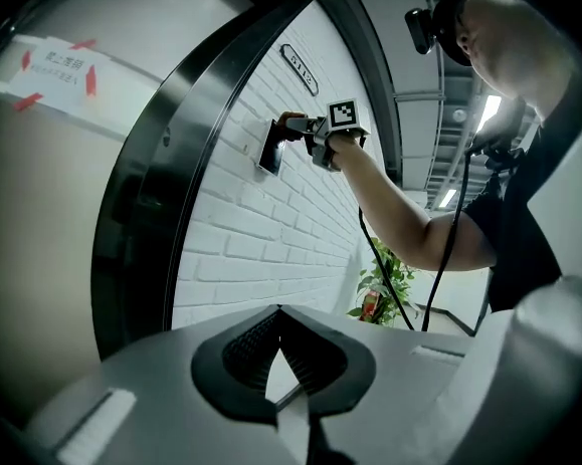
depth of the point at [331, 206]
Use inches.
31.3

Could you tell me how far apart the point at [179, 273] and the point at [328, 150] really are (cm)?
42.0

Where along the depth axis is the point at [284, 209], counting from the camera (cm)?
49.8

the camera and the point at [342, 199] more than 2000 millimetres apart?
no

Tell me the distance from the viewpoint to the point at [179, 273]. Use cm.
25.9

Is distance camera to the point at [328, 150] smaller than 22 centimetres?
no

